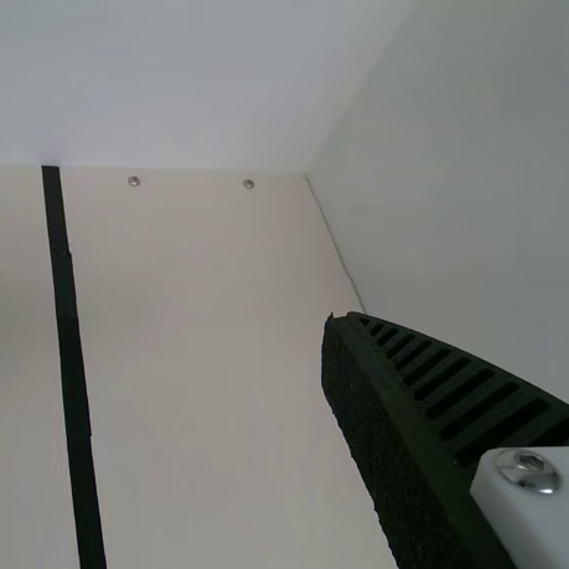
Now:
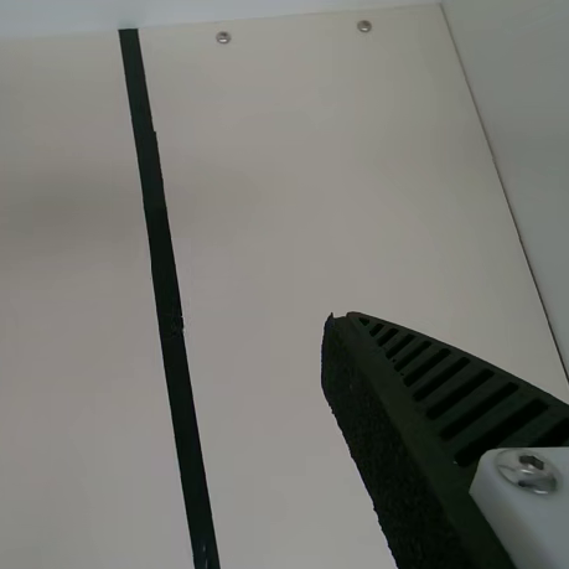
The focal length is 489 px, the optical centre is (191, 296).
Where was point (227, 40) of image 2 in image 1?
[137, 183]
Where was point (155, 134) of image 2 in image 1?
[70, 255]
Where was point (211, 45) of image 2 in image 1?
[123, 186]
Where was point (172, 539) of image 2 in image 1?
out of view
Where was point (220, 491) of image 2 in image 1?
out of view
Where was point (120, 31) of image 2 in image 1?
[43, 167]
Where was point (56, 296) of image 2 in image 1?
out of view
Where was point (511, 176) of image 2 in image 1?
[369, 306]
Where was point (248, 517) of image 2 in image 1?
out of view
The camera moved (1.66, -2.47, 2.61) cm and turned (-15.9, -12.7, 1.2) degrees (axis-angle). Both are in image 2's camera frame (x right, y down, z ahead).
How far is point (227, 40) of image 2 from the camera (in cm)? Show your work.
In image 1: (137, 183)
Lens distortion: small
Corrected for the turn = (137, 183) rotated by (15.9, 12.7, -1.2) degrees = (242, 26)
Shift in x = 242 - 227 = 15 px
Pixels from centre = 242 - 191 = 51 px
Depth = (focal length * move right - pixels from centre * move ahead) / shift = (489 * 1.66 - 51 * 2.61) / 15 = (811.74 - 133.11) / 15 = 678.63 / 15 = 45.2 cm
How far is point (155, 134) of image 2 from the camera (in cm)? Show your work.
In image 1: (70, 255)
Lens distortion: small
Corrected for the turn = (70, 255) rotated by (15.9, 12.7, -1.2) degrees = (175, 116)
Shift in x = 175 - 155 = 20 px
Pixels from centre = 175 - 191 = -16 px
Depth = (focal length * move right - pixels from centre * move ahead) / shift = (489 * 1.66 - (-16) * 2.61) / 20 = (811.74 - (-41.76)) / 20 = 853.5 / 20 = 42.7 cm
